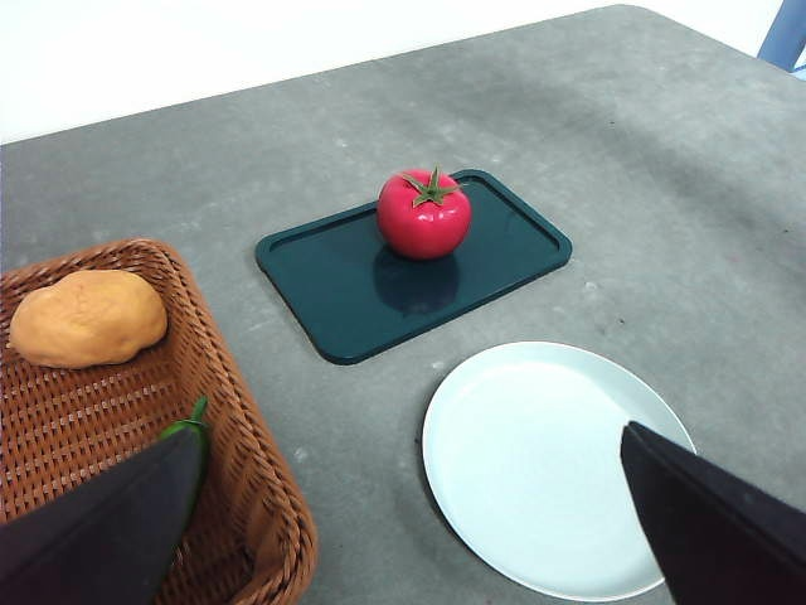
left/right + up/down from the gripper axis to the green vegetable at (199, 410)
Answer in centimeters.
Left 13.4 cm, then down 11.8 cm
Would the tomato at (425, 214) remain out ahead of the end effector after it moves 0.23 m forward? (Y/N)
Y
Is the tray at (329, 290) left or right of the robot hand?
Left
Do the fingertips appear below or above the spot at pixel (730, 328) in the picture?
Below
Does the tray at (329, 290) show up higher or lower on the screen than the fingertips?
Higher
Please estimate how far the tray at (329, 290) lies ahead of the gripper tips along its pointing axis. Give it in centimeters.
Around 35.7 cm
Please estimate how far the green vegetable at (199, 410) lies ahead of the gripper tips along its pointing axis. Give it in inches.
Around 8.2 in
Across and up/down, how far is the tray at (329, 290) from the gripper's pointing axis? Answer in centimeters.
Left 7.2 cm, then down 9.0 cm
